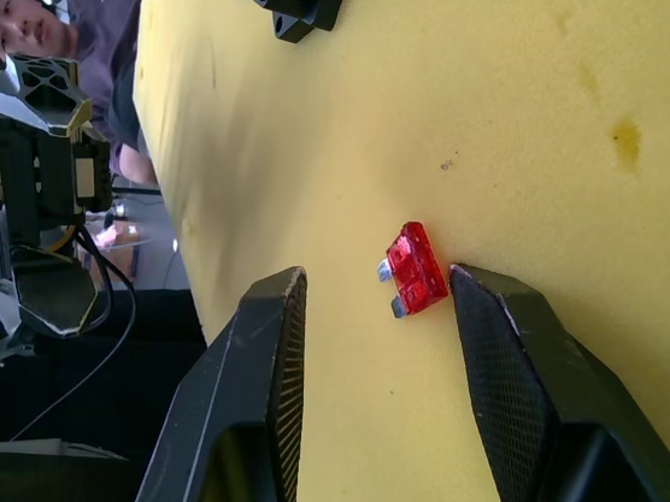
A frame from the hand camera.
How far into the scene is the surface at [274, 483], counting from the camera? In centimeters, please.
6.3 centimeters
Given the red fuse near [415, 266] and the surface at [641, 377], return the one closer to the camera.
the surface at [641, 377]
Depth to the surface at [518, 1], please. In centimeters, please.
8.6 centimeters
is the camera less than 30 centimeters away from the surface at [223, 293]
yes
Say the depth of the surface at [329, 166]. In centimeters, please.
15.0 centimeters
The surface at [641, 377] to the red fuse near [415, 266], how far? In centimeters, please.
5.1 centimeters
